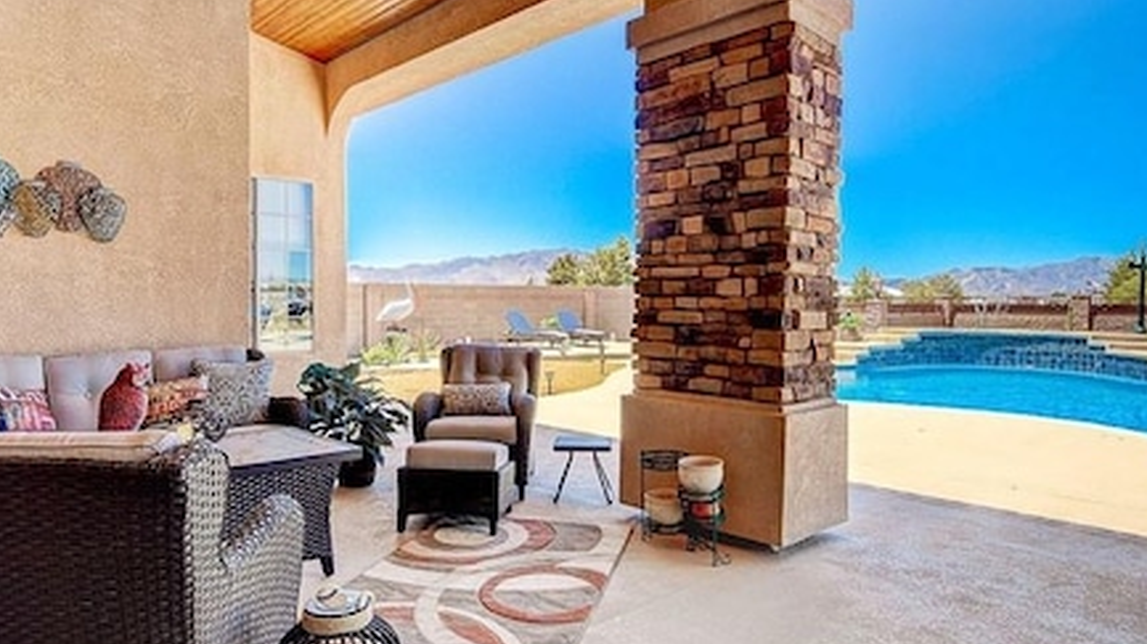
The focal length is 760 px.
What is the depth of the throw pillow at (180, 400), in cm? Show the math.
Edge pixels: (147, 396), (206, 396)
True size: about 33.2 cm
Apparent size = 206 - 147 = 59 px
Distance = focal length * true size / apparent size = 760 * 33.2 / 59 = 427.7 cm
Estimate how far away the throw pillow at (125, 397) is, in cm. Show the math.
Edge pixels: (126, 363), (126, 431)
True size: about 31.4 cm
Apparent size = 431 - 363 = 68 px
Distance = focal length * true size / apparent size = 760 * 31.4 / 68 = 350.9 cm
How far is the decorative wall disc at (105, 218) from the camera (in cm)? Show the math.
Edge pixels: (102, 185), (102, 243)
True size: about 34.5 cm
Apparent size = 243 - 185 = 58 px
Distance = focal length * true size / apparent size = 760 * 34.5 / 58 = 452.1 cm
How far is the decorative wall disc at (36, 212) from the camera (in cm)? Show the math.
Edge pixels: (36, 179), (36, 237)
True size: about 33.0 cm
Apparent size = 237 - 179 = 58 px
Distance = focal length * true size / apparent size = 760 * 33.0 / 58 = 432.4 cm
